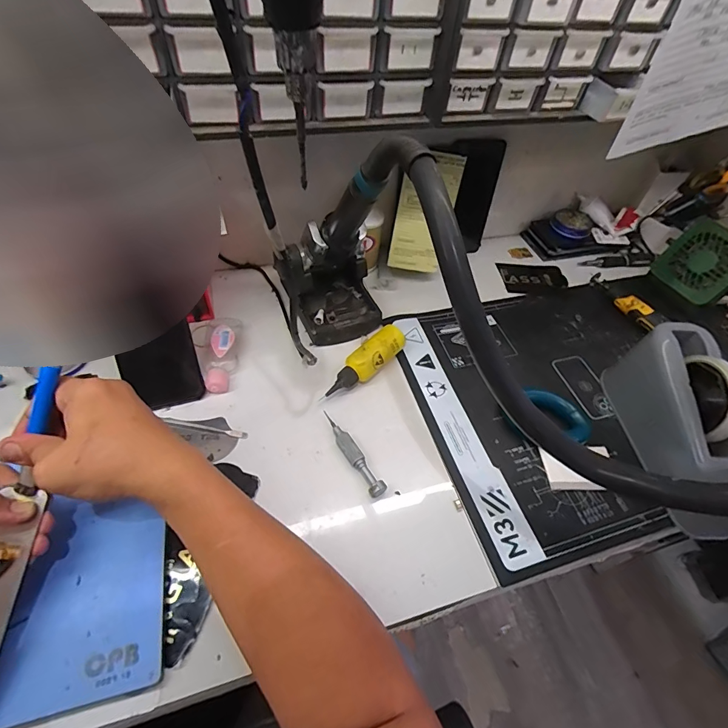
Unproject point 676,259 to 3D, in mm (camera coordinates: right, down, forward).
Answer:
(456, -152, 598)

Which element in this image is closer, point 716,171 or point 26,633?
point 26,633

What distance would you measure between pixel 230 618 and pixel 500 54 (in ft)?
1.668

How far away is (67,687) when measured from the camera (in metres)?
0.299

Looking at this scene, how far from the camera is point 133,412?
0.993 ft

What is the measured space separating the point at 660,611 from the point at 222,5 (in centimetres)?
141.9

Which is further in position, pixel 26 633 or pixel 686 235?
pixel 686 235

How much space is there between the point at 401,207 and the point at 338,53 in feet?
0.706

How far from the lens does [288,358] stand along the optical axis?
0.493 metres

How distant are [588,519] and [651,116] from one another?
1.142 feet

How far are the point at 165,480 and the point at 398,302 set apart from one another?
386mm

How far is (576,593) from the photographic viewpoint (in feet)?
3.460

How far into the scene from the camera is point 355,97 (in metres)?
0.368

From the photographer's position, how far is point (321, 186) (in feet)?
1.985

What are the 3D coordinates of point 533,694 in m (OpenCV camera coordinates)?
(0.384, 0.750, 0.930)

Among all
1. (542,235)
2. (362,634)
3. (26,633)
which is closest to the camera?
(362,634)

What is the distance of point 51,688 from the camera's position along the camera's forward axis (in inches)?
11.71

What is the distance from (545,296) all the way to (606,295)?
0.095 meters

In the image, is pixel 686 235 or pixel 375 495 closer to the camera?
pixel 375 495

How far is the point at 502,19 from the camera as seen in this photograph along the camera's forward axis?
1.142ft

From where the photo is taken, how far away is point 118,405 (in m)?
0.298

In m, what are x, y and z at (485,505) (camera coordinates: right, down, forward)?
(0.120, 0.140, 0.408)

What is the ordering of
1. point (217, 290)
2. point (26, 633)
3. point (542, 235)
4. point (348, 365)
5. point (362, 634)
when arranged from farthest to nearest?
point (542, 235), point (217, 290), point (348, 365), point (26, 633), point (362, 634)
